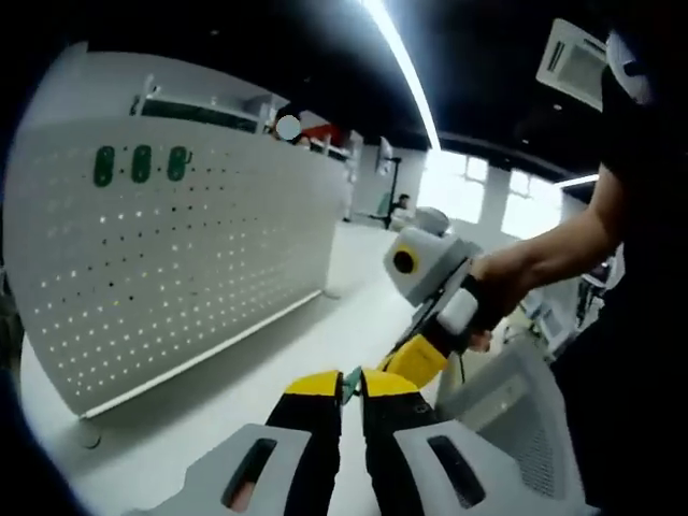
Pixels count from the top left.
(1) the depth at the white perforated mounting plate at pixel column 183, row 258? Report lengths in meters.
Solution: 0.258 meters.
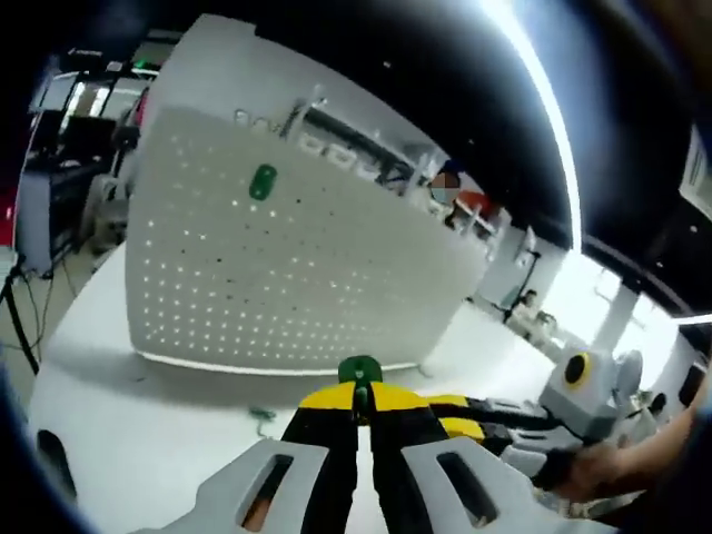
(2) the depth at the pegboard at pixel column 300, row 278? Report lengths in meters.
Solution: 0.338 meters.
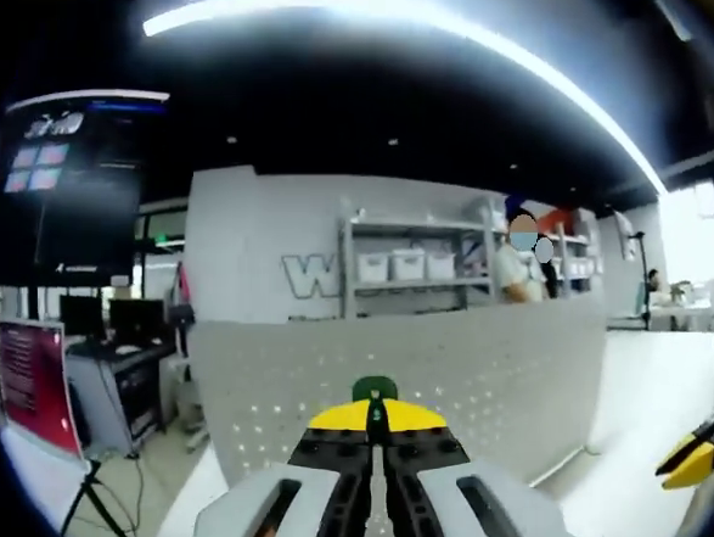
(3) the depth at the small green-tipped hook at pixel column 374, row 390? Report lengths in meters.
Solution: 0.119 meters.
